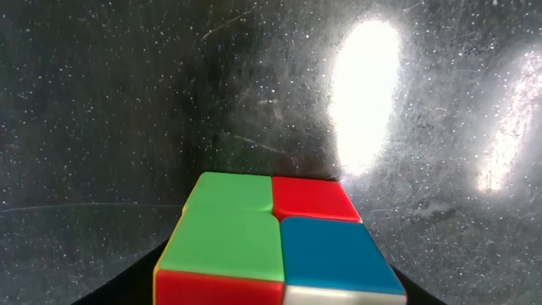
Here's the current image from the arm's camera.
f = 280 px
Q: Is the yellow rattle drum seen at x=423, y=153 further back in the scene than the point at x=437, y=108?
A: The camera can't see the yellow rattle drum from here.
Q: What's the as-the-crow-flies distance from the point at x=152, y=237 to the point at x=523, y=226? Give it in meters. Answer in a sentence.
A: I get 0.148 m.
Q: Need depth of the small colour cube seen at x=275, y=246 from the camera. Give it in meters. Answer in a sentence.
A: It's roughly 0.066 m from the lens.
